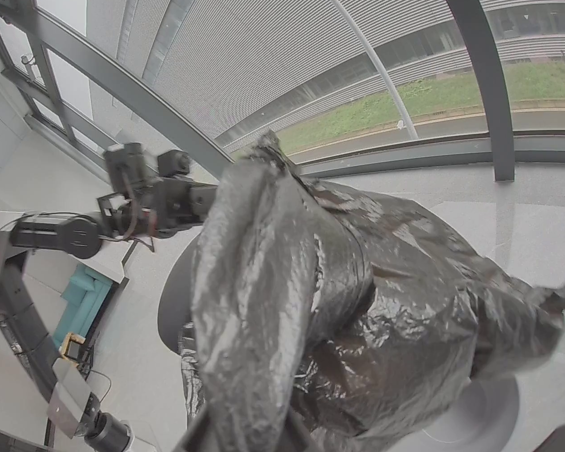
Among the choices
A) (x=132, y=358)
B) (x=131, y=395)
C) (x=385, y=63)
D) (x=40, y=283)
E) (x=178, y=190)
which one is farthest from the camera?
(x=40, y=283)

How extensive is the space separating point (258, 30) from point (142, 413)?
1.94 meters

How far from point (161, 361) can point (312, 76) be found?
1.66 meters

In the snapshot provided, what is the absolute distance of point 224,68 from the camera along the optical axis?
85.7 centimetres

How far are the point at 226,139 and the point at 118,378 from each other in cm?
204.5

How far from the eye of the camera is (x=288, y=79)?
820 millimetres

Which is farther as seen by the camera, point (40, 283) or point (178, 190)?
point (40, 283)

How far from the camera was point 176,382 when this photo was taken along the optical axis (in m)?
0.96

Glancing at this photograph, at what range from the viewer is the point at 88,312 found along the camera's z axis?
2.46 meters

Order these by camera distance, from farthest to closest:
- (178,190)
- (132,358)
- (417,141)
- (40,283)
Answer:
(40,283), (132,358), (417,141), (178,190)

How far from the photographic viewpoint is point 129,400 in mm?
1086

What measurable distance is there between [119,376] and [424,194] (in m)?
2.33

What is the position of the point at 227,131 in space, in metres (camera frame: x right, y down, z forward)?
(-0.299, -0.544, 1.257)

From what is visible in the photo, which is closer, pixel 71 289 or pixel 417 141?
pixel 417 141

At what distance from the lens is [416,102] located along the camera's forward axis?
2.293 ft

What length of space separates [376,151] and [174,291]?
0.93 metres

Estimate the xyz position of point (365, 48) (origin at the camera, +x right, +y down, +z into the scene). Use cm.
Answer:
(26.6, -53.1, 60.2)

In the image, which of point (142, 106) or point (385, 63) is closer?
point (385, 63)

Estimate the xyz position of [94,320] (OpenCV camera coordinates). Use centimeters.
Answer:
(-274.5, 138.0, 256.2)

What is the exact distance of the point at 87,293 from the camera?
2.48 meters

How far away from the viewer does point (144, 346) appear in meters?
1.41

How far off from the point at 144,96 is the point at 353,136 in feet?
3.97

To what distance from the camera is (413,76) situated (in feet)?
2.04
